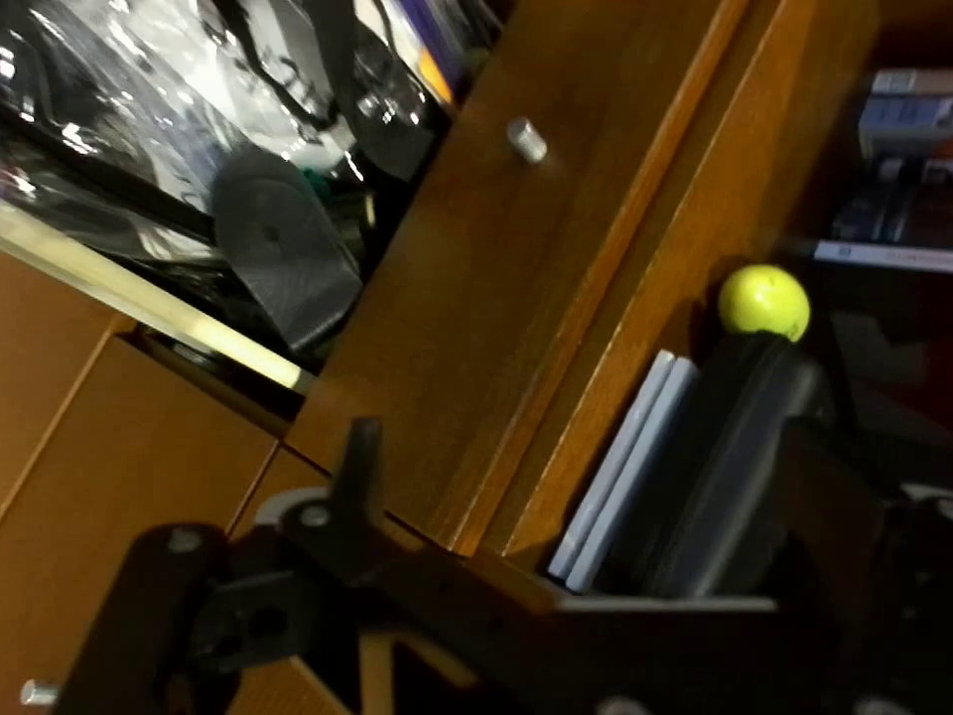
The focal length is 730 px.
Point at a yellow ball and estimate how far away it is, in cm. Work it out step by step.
Pixel: (764, 304)
Endpoints: (719, 293), (810, 307)
Span in pixels = √((810 - 719)² + (307 - 293)²) = 92 px
True span ≈ 3.9 cm
Depth = focal length × true span / span in pixels = 730 × 3.9 / 92 = 30.9 cm
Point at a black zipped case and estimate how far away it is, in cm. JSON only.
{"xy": [728, 467], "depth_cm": 27.7}
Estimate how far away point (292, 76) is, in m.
0.383
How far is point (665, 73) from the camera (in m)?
0.310
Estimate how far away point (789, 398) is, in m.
0.280
